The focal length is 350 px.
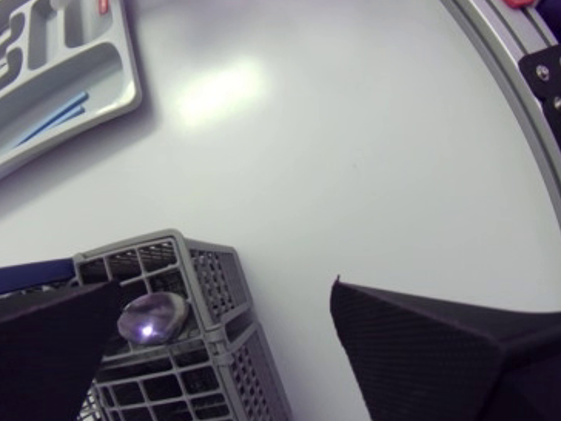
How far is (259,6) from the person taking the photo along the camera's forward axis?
0.984 ft

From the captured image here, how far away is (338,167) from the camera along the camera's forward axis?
0.272 meters

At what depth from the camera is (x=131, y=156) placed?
293 mm

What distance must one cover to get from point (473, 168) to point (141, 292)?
26.3 cm

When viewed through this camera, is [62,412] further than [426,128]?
No

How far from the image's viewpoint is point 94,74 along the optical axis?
1.000 ft

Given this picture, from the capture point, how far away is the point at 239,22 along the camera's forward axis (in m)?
0.299

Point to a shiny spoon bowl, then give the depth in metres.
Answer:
(151, 316), 0.137 metres

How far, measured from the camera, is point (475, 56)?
10.69 inches

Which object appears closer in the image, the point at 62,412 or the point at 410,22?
the point at 62,412

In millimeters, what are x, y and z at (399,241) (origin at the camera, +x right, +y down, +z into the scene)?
(93, 24, 260)

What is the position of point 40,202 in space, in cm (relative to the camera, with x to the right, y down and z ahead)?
(-24.5, -0.7, 29.9)

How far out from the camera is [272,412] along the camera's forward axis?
0.200 m

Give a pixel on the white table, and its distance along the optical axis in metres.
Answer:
[333,119], 0.278 metres

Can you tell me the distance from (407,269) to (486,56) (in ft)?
0.683

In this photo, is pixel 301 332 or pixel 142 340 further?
pixel 301 332

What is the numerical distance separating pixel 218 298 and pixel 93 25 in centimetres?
34.2

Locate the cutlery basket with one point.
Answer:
[194, 397]

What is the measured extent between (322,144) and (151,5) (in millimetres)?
244

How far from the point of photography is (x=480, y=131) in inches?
10.36
